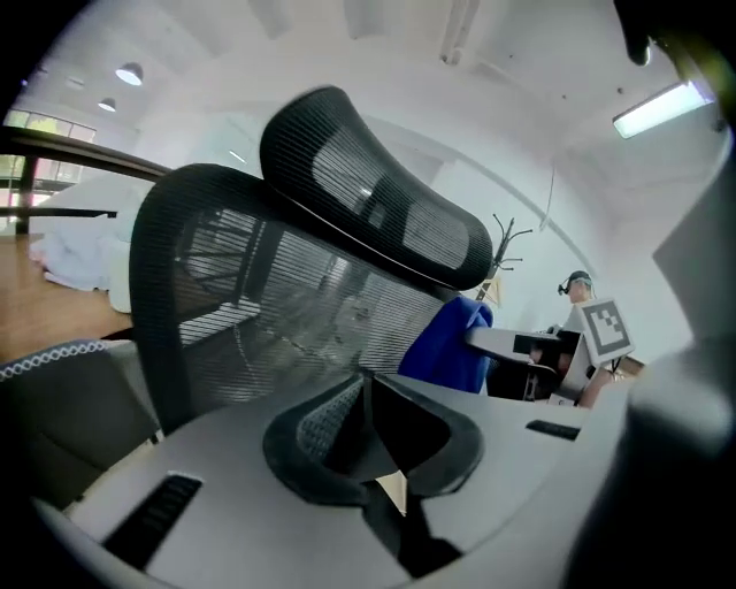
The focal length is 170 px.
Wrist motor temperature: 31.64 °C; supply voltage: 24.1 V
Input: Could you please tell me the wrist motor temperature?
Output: The wrist motor temperature is 31.64 °C.
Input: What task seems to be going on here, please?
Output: A gripper is being held near an office chair with a blue cloth on it, perhaps to pick up or arrange the cloth.
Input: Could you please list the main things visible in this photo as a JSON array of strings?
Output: ["black mesh office chair with headrest", "blue cloth", "coat rack", "person wearing a cap or headgear", "white panel with a black square marker", "ceiling lights", "wooden floor", "white fabric-like pile", "dark seat with pale trim", "gripper"]
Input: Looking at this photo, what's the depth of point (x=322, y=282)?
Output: 0.189 m
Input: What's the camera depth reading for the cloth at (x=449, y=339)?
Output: 0.187 m
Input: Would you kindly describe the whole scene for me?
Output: This is a wide-angle view of a bright indoor room with white walls, ceiling lights and a wooden floor at the left. A black mesh office chair fills the middle, with something blue draped beside its backrest and a gripper in the foreground. Behind it on the right are a coat rack and a person near a white panel with a black square marker.
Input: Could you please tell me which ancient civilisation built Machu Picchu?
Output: Machu Picchu was built by the Inca civilisation in the 15th century, so it is not strictly ancient.
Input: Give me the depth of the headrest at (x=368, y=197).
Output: 0.178 m
